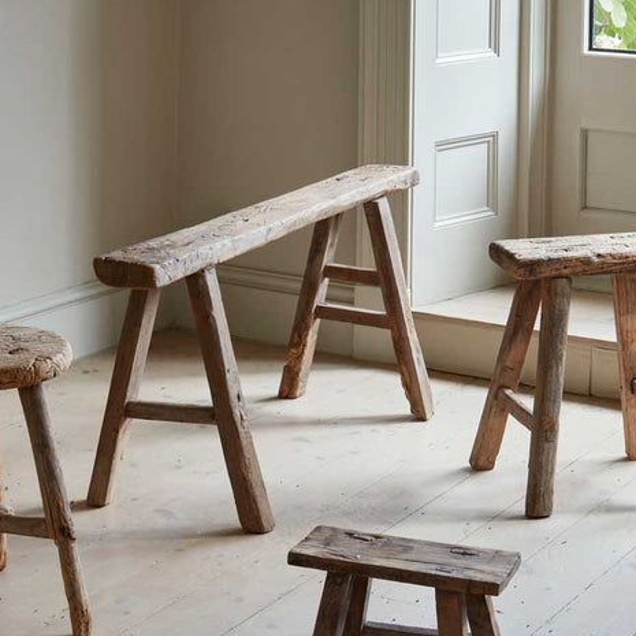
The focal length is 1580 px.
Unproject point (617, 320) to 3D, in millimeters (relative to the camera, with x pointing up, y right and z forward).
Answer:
(-7, 776, 4111)

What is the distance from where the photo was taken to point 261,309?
551 cm

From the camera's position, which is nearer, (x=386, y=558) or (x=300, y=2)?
(x=386, y=558)

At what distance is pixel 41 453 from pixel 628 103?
285 cm

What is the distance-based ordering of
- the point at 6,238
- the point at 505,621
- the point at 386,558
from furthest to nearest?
the point at 6,238 > the point at 505,621 > the point at 386,558

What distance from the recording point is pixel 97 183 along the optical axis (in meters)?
5.26

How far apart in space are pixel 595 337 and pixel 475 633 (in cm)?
219

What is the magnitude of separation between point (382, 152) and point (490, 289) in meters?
0.69

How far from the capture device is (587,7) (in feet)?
17.5

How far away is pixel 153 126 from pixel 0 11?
2.79 feet

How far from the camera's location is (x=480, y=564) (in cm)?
271

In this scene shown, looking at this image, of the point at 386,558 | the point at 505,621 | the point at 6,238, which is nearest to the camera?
the point at 386,558

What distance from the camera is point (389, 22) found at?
16.3 feet

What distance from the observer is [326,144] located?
207 inches

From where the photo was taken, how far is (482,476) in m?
4.14

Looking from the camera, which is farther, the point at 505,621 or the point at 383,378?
the point at 383,378

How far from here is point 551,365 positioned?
3839 millimetres

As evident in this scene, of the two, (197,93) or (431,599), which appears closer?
(431,599)

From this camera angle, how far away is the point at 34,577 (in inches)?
137

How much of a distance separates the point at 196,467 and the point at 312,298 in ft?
2.48

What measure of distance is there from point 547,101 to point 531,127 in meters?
0.12

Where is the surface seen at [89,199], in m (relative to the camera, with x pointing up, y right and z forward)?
(0.39, -0.76, 5.24)

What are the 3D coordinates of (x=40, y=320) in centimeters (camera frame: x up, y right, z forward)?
(-1, -89, 508)
